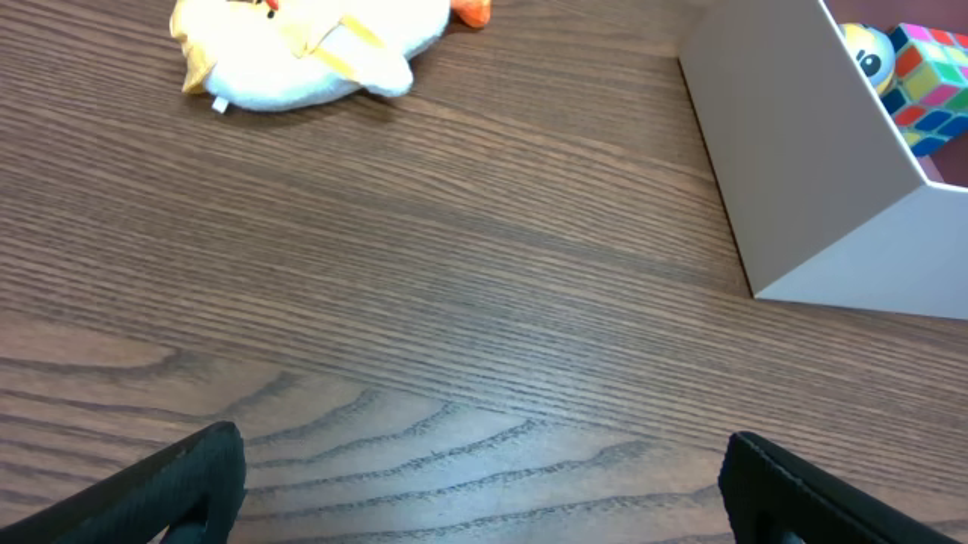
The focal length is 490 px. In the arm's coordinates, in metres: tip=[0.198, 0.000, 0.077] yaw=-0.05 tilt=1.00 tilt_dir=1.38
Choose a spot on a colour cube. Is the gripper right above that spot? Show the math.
Colour cube: at (926, 98)
Where the gripper would land: (425, 494)
Offset right in the image: about 0.287 m
Offset up in the image: about 0.230 m
Image right, in the arm's axes = (cos(yaw), sin(yaw)) = (cos(-0.05), sin(-0.05)) = (0.999, -0.050)
Image up, in the arm's axes = (-sin(yaw), cos(yaw)) = (0.050, 0.999)
Move = offset right * image right + offset up * image up = 0.287 * (0.999, -0.050) + 0.230 * (0.050, 0.999) = (0.298, 0.215) m
Target = tip + move = (0.198, 0.000) + (0.298, 0.215) = (0.496, 0.215) m
Distance to move = sqrt(0.298^2 + 0.215^2) = 0.367 m
Lined up (within 0.02 m)? 0.367 >= 0.02, so no
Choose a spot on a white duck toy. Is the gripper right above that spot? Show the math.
White duck toy: at (280, 53)
Where the gripper would land: (425, 494)
Offset right in the image: about -0.081 m
Offset up in the image: about 0.171 m
Image right, in the arm's axes = (cos(yaw), sin(yaw)) = (cos(-0.05), sin(-0.05)) = (0.999, -0.050)
Image up, in the arm's axes = (-sin(yaw), cos(yaw)) = (0.050, 0.999)
Move = offset right * image right + offset up * image up = -0.081 * (0.999, -0.050) + 0.171 * (0.050, 0.999) = (-0.072, 0.175) m
Target = tip + move = (0.198, 0.000) + (-0.072, 0.175) = (0.126, 0.175) m
Distance to move = sqrt((-0.072)^2 + 0.175^2) = 0.189 m
Lined up (within 0.02 m)? 0.189 >= 0.02, so no
